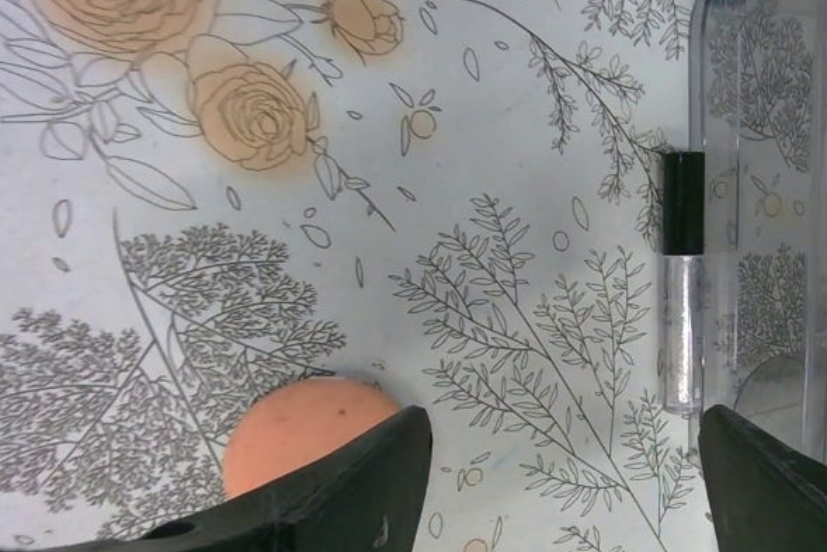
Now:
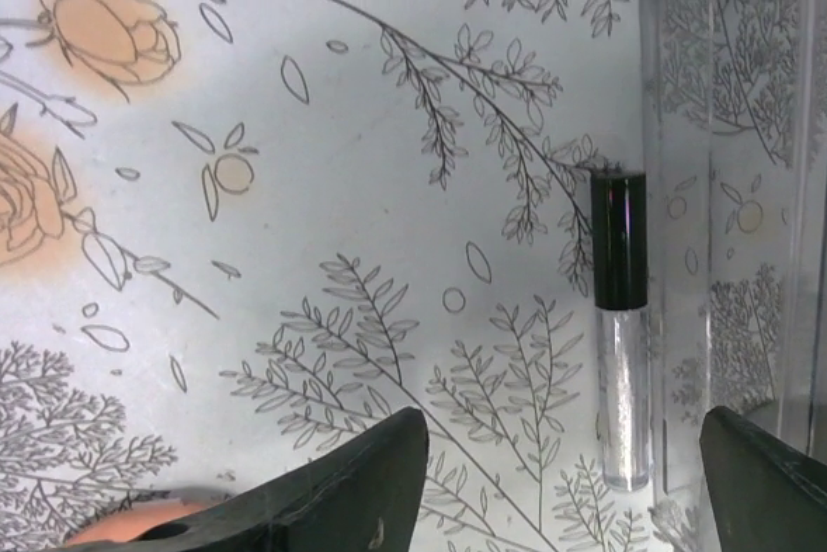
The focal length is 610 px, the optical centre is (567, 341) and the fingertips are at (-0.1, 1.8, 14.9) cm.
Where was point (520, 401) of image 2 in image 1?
[602, 333]
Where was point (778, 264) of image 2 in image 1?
[793, 246]
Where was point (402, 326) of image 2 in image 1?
[522, 256]
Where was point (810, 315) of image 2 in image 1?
[824, 291]
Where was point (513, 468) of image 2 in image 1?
[593, 392]
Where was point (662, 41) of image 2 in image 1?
[712, 67]
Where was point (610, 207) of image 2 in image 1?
[679, 173]
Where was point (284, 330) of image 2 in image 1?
[439, 248]
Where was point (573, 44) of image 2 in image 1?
[653, 63]
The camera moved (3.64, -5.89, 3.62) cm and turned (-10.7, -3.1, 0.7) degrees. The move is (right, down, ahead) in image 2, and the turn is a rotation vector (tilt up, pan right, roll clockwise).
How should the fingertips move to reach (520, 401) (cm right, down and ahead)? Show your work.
In image 1: (602, 333)
Lens distortion: small
Without the rotation = (602, 333) rotated by (10.7, 3.1, -0.7) degrees = (636, 216)
Shift in y = 216 - 401 = -185 px
Pixels from centre = 216 - 341 = -125 px
Depth = (focal length · move down - pixels from centre · move ahead) / shift = (610 · (-5.89) - (-125) · 3.62) / (-185) = (-3592.9 - (-452.5)) / (-185) = -3140.4 / (-185) = 17.0 cm
Right of the camera = (x - centre x) · depth / focal length = (520 - 567) · 17.0 / 610 = -1.3 cm
Down from the camera = (y - centre y) · depth / focal length = (401 - 341) · 17.0 / 610 = 1.7 cm
Offset = (right, down, depth) - fingertips = (-1.3, 1.7, 17.0) - (-0.1, 1.8, 14.9) = (-1.2, -0.1, 2.1) cm
Is that point where the fingertips would close? maybe
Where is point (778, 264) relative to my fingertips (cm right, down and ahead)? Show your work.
In image 1: (793, 246)
Lens distortion: small
Without the rotation = (793, 246) rotated by (10.7, 3.1, -0.7) degrees = (842, 117)
Shift in y = 117 - 264 = -147 px
Pixels from centre = 117 - 341 = -224 px
Depth = (focal length · move down - pixels from centre · move ahead) / shift = (610 · (-5.89) - (-224) · 3.62) / (-147) = (-3592.9 - (-810.88)) / (-147) = -2782.02 / (-147) = 18.9 cm
Right of the camera = (x - centre x) · depth / focal length = (778 - 567) · 18.9 / 610 = 6.5 cm
Down from the camera = (y - centre y) · depth / focal length = (264 - 341) · 18.9 / 610 = -2.4 cm
Offset = (right, down, depth) - fingertips = (6.5, -2.4, 18.9) - (-0.1, 1.8, 14.9) = (6.6, -4.2, 4.0) cm
Is that point where the fingertips would close? no
